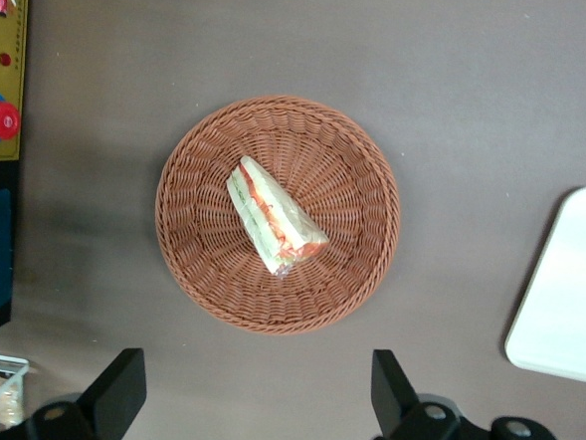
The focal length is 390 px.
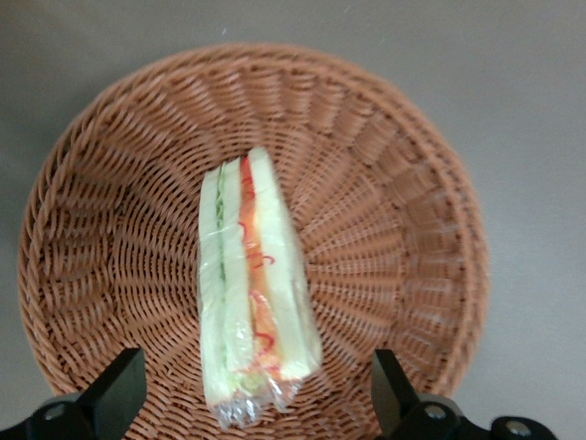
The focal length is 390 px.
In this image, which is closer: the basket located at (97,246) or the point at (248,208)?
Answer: point at (248,208)
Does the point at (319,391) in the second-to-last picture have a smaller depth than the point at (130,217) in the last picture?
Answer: no
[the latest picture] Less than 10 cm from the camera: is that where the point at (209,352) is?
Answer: no
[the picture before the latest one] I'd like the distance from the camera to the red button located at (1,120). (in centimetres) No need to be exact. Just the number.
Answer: 43
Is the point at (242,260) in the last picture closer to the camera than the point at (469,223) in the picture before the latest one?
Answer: yes
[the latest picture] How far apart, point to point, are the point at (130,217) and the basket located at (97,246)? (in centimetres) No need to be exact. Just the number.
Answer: 3
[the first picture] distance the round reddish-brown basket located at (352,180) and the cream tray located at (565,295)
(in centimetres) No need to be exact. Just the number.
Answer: 34
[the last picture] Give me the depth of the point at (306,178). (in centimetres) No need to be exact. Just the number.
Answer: 27
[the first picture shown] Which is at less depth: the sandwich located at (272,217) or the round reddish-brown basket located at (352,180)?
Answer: sandwich
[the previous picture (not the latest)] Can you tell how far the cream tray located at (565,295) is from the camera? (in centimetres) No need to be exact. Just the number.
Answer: 53
